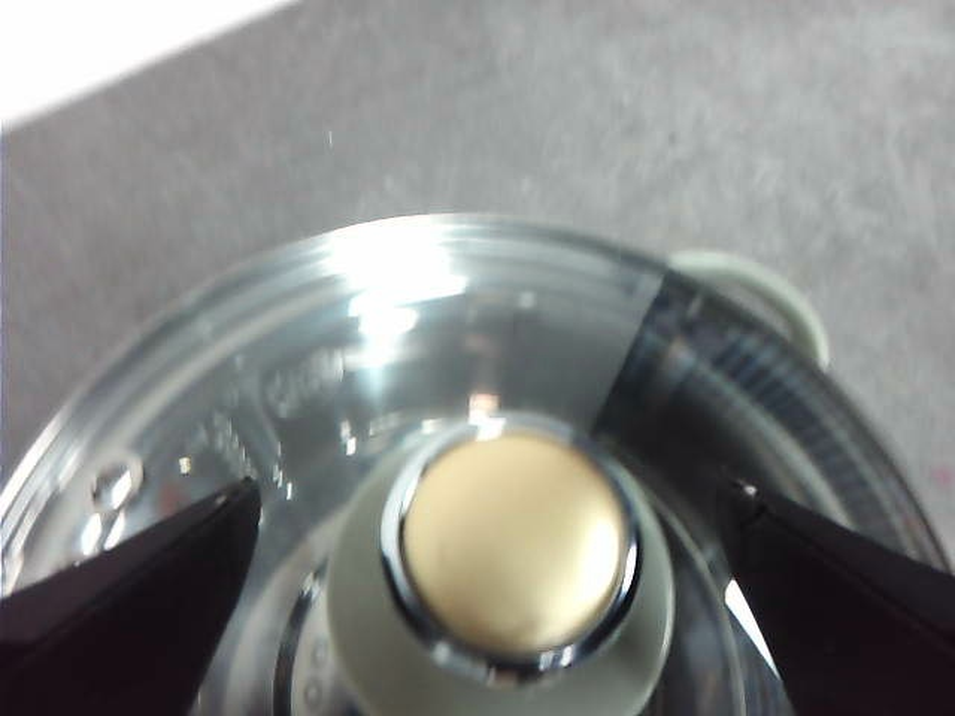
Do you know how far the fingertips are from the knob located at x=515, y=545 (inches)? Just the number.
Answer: 0.6
